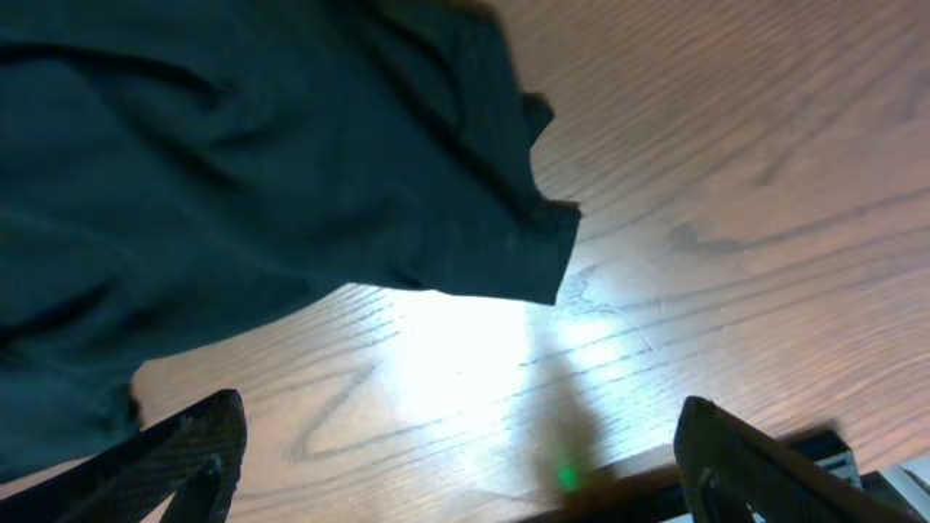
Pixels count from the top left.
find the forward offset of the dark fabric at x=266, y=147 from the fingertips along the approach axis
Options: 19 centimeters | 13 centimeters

19 centimeters

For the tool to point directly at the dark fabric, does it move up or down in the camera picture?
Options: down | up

up

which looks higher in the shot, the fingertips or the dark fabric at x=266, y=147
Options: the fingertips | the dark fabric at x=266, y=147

the dark fabric at x=266, y=147

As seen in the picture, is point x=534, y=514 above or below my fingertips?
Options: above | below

below

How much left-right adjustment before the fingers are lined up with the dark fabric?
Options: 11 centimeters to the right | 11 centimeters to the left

11 centimeters to the left

